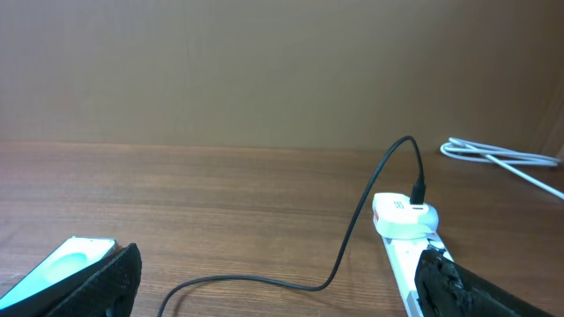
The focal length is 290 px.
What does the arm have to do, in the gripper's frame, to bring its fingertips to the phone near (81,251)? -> Left 24.0 cm / down 17.4 cm / forward 19.0 cm.
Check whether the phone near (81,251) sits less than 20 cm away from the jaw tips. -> No.
